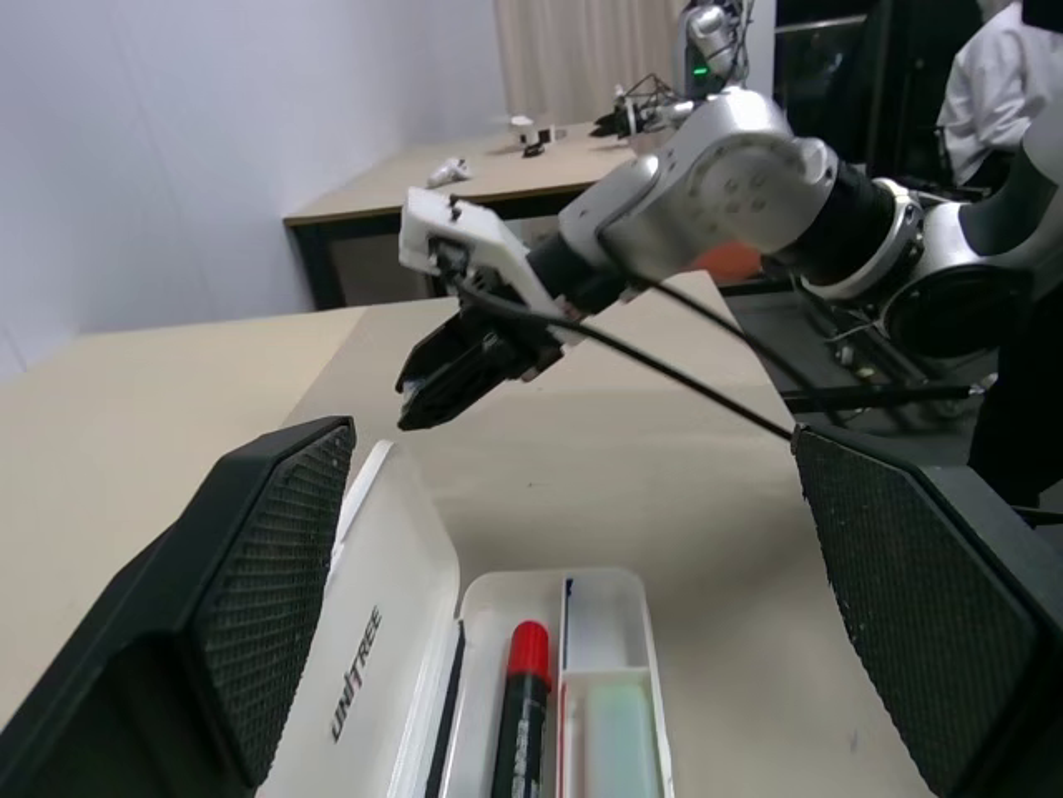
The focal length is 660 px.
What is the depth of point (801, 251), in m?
0.32
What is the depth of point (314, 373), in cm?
63.9
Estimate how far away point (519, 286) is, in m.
0.32
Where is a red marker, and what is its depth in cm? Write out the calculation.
Location: (519, 760)
Edge pixels: (501, 708), (544, 712)
Span in the image = √((544 − 501)² + (712 − 708)²) = 43 px
True span ≈ 1.6 cm
Depth = focal length × true span ÷ span in the image = 660 × 1.6 ÷ 43 = 24.6 cm
